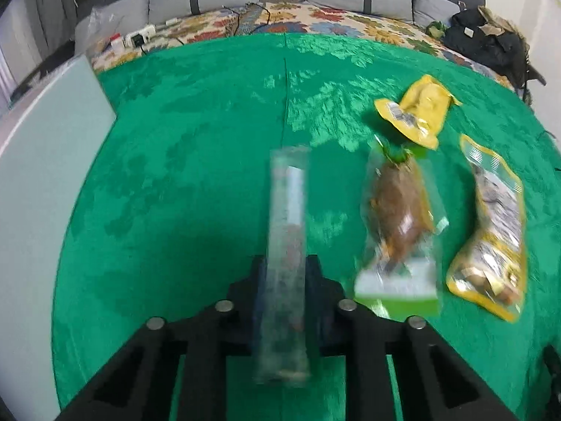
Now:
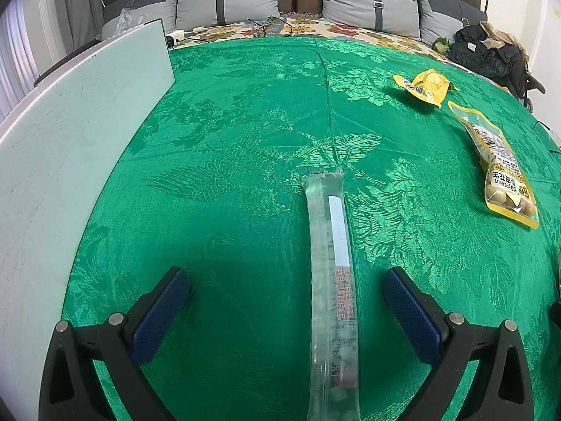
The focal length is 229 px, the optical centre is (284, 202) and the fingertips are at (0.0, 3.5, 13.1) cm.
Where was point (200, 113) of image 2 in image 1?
[131, 181]
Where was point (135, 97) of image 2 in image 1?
[65, 167]
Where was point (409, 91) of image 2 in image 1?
[395, 126]
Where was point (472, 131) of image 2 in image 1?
[479, 179]
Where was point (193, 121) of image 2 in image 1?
[123, 195]
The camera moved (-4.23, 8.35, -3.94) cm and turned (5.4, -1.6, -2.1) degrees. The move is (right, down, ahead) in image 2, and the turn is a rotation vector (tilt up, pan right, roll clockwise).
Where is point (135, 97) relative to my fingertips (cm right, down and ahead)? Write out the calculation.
Same point in image 1: (65, 167)
Lens distortion: too large to triangulate
Estimated depth ≈ 18.6 cm
Right of the camera ≈ -15.9 cm
Down from the camera ≈ -11.2 cm
Offset = (right, down, depth) - fingertips = (-15.9, -11.2, 18.6) - (0.0, 3.5, 13.1) = (-15.9, -14.7, 5.5) cm
Is that point where the fingertips would close? no
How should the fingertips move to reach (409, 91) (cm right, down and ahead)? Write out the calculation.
Same point in image 1: (395, 126)
Lens distortion: too large to triangulate
Estimated depth ≈ 21.3 cm
Right of the camera ≈ 14.3 cm
Down from the camera ≈ -12.9 cm
Offset = (right, down, depth) - fingertips = (14.3, -12.9, 21.3) - (0.0, 3.5, 13.1) = (14.3, -16.4, 8.2) cm
Is that point where the fingertips would close? no
